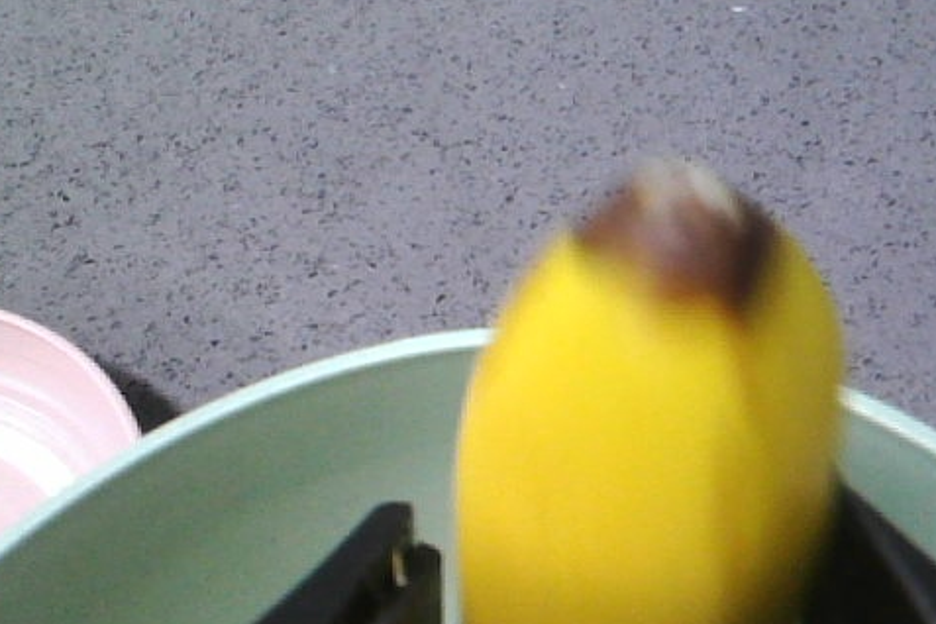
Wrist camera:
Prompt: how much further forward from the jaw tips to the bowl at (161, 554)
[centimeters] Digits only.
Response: 3.5

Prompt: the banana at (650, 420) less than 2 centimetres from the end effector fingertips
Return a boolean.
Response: False

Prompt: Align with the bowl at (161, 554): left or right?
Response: left

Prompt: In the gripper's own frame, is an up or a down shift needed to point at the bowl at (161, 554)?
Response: down

